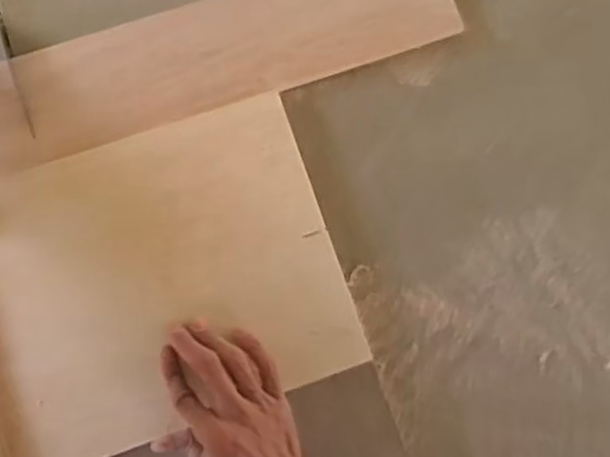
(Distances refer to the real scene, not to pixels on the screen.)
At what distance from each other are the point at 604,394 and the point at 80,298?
0.46 metres

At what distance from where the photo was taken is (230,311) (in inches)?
23.02

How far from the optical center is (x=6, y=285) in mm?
555

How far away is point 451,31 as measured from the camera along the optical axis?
646 mm

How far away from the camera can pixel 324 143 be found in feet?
2.08

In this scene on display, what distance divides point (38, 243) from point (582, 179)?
48.6cm

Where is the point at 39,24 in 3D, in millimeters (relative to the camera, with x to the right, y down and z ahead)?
(-236, -182, 594)

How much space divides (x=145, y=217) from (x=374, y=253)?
0.676 ft

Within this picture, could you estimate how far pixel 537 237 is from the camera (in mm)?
653

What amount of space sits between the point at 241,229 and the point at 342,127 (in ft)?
0.44

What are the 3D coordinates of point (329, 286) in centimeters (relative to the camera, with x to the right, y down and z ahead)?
(2.0, 4.9, 60.2)

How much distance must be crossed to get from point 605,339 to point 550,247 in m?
0.09

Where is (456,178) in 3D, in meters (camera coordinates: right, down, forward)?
(0.137, -0.046, 0.649)

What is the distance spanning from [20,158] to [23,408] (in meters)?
0.21

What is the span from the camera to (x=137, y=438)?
1.854 feet

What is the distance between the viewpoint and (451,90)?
65.3 cm

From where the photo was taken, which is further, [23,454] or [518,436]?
[518,436]

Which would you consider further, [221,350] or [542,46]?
[542,46]

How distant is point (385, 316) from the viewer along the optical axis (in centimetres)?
62.9

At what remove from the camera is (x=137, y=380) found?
1.869ft

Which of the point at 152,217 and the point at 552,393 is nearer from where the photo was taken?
the point at 152,217
